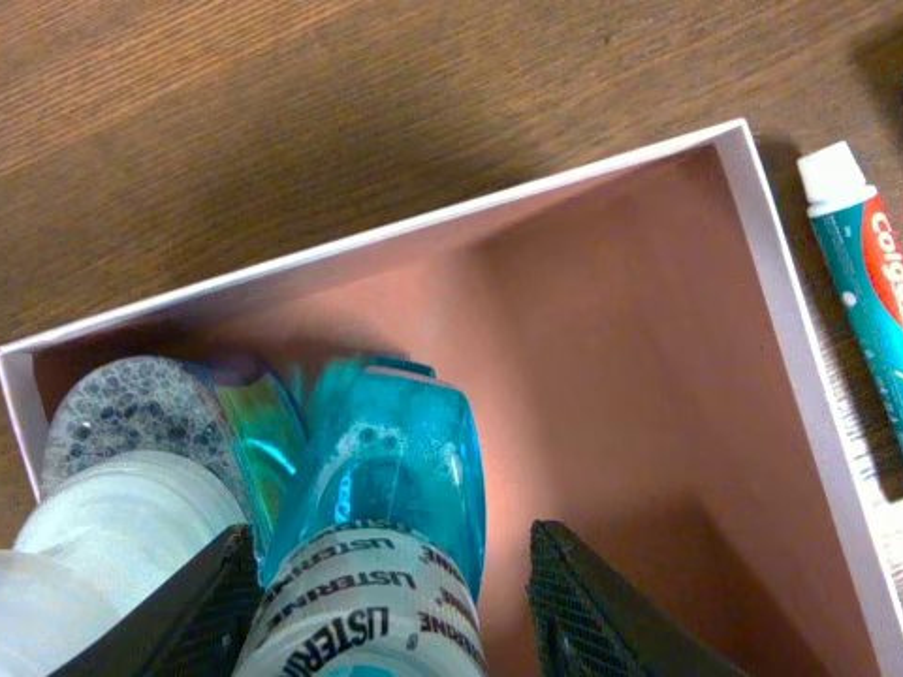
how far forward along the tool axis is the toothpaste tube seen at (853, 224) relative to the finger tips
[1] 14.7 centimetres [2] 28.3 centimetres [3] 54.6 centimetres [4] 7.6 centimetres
1
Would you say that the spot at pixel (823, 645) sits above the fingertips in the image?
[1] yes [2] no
2
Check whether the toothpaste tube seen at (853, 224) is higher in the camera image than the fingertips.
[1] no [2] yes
2
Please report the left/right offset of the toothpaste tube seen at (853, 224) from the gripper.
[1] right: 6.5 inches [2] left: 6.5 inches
1
